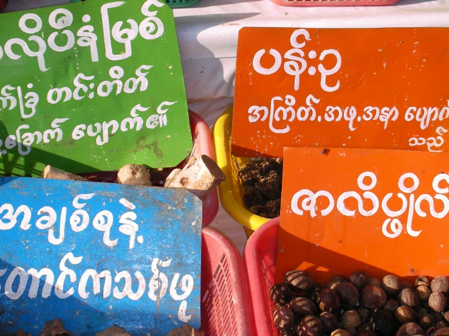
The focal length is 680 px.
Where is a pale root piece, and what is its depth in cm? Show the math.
Pixel: (198, 175)
Opposite edges: (164, 185), (220, 170)
Size in pixels = √((220 − 164)² + (185 − 170)²) = 58 px
Actual size ≈ 5.4 cm
Depth = focal length × actual size / size in pixels = 680 × 5.4 / 58 = 63.3 cm
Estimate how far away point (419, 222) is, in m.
0.61
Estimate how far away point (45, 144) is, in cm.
70.0
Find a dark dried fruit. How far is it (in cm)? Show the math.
Pixel: (298, 281)
Opposite edges: (284, 276), (311, 285)
Size in pixels = √((311 − 284)² + (285 − 276)²) = 28 px
Actual size ≈ 2.6 cm
Depth = focal length × actual size / size in pixels = 680 × 2.6 / 28 = 63.1 cm
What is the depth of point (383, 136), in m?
0.69
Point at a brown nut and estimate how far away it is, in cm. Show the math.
Pixel: (302, 307)
Opposite edges: (287, 304), (316, 310)
Size in pixels = √((316 − 287)² + (310 − 304)²) = 30 px
Actual size ≈ 2.5 cm
Depth = focal length × actual size / size in pixels = 680 × 2.5 / 30 = 56.7 cm
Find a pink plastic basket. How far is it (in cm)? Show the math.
Pixel: (161, 176)
Opposite edges: (81, 174), (213, 157)
Size in pixels = √((213 − 81)² + (174 − 157)²) = 133 px
Actual size ≈ 14.0 cm
Depth = focal length × actual size / size in pixels = 680 × 14.0 / 133 = 71.6 cm
